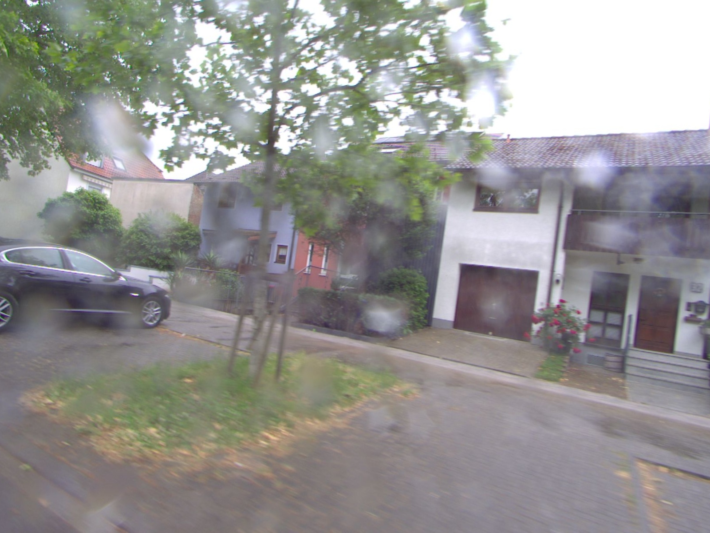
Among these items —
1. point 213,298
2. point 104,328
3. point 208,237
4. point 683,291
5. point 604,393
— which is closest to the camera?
point 104,328

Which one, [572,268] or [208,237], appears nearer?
[572,268]

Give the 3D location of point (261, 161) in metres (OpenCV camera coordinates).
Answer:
(-1.33, -1.43, 6.18)

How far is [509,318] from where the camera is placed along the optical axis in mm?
14077

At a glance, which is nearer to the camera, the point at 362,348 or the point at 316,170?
the point at 316,170

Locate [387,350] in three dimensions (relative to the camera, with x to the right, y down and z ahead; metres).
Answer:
(0.80, 1.99, 10.84)

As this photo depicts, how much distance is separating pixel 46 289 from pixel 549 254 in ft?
41.6

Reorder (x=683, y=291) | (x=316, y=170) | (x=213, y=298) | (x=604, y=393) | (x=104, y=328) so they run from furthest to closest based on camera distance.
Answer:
1. (x=213, y=298)
2. (x=683, y=291)
3. (x=604, y=393)
4. (x=104, y=328)
5. (x=316, y=170)

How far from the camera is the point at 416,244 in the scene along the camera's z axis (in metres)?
13.2

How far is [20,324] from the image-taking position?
7508 millimetres

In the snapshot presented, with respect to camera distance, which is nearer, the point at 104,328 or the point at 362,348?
the point at 104,328

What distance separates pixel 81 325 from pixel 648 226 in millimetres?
14054

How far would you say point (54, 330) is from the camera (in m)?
7.49

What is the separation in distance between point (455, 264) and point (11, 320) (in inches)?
473

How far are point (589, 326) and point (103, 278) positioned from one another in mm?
11850

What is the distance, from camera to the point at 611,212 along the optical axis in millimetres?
12759

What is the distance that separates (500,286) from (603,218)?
3399 mm

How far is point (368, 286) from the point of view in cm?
1550

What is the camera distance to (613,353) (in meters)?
13.5

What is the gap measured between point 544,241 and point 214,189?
17.6 m

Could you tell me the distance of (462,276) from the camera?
48.8 feet

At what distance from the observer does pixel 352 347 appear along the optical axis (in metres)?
10.5

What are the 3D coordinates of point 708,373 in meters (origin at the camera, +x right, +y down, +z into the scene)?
(8.72, 2.55, 11.16)
